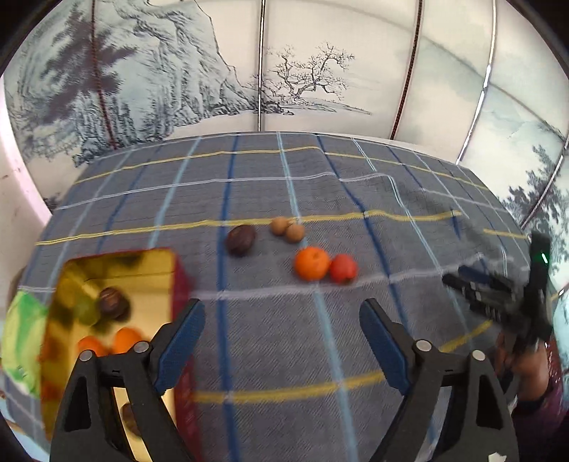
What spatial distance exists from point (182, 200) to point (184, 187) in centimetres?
3.9

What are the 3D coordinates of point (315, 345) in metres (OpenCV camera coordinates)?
(0.032, 0.103, 0.199)

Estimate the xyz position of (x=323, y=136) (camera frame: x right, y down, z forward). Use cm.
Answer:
(10.8, -28.3, 53.4)

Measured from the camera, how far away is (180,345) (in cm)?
7.7

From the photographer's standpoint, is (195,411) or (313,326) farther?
(313,326)

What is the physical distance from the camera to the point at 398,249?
0.927 feet

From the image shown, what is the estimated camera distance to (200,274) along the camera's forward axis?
0.24m

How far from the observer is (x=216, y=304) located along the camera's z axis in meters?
0.22

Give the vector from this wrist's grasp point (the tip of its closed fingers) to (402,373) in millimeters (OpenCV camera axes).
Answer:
(43, 12, -71)

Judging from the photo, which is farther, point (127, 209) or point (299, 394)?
point (127, 209)

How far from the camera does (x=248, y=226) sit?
0.847 ft

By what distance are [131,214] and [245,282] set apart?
9.44 inches

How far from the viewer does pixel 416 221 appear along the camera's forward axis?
33.1 cm

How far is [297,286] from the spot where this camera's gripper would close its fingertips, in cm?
11.4

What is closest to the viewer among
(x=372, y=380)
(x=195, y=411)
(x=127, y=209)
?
(x=195, y=411)

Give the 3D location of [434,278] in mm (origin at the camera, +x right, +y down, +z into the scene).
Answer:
(215, 52, 256)

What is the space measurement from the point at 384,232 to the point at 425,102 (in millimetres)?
699

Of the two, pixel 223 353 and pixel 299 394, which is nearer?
pixel 299 394

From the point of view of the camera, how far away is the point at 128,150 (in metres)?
0.47

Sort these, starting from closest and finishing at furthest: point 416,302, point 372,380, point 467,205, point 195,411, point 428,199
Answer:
point 195,411 < point 372,380 < point 416,302 < point 428,199 < point 467,205

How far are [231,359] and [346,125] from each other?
74.2cm

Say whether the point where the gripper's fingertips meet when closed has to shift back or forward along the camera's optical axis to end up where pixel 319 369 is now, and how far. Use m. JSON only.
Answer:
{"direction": "forward", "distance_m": 0.052}

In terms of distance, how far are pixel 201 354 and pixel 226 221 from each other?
181 mm

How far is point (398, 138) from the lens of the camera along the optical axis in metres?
0.70

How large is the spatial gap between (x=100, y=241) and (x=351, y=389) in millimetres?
396

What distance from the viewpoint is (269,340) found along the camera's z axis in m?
0.20

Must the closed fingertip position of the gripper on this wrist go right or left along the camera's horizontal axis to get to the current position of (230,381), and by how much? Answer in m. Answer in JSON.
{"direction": "left", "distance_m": 0.048}
